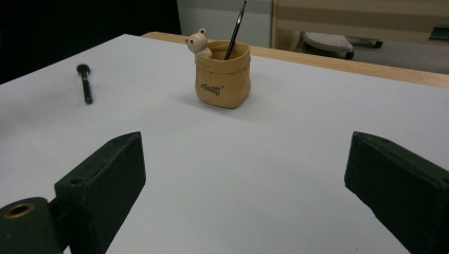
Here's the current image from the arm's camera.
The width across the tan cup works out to 7.5 centimeters.
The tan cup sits 30.9 centimeters from the camera.
